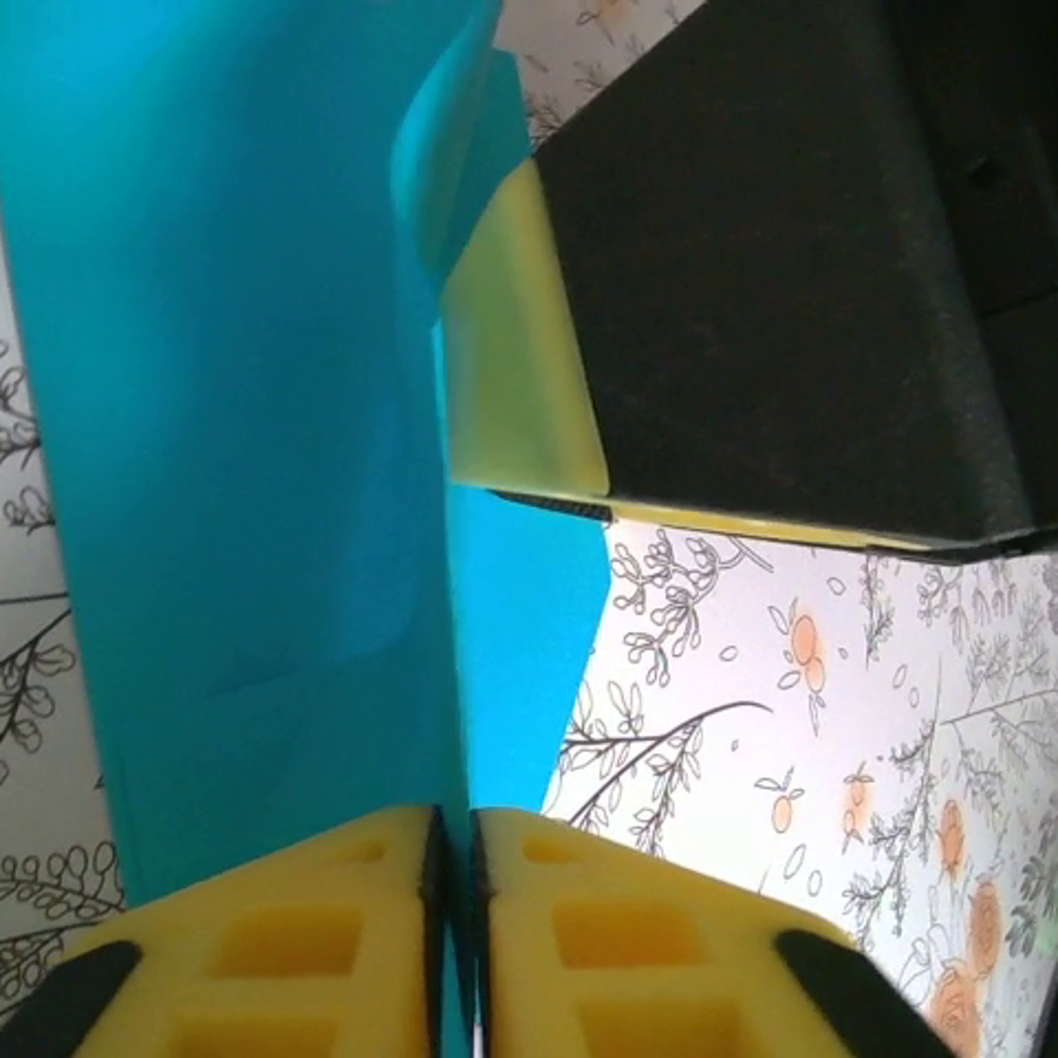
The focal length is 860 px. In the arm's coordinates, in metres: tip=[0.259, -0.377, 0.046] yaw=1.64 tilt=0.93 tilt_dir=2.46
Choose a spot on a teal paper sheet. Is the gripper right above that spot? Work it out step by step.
Teal paper sheet: pixel (245, 188)
Going straight down, the gripper lands at: (319, 818)
Gap right in the picture: about -0.015 m
Gap up in the picture: about 0.083 m
Picture right, in the arm's axes = (cos(yaw), sin(yaw)) = (cos(1.64), sin(1.64)) = (-0.069, 0.998)
Picture up, in the arm's axes = (-sin(yaw), cos(yaw)) = (-0.998, -0.069)
Move = gap right * picture right + gap up * picture up = -0.015 * (-0.069, 0.998) + 0.083 * (-0.998, -0.069) = (-0.082, -0.021) m
New position = tip + move = (0.259, -0.377) + (-0.082, -0.021) = (0.177, -0.398) m
Distance to move = sqrt((-0.082)^2 + (-0.021)^2) = 0.085 m
Lined up (within 0.02 m)? 0.085 >= 0.02, so no
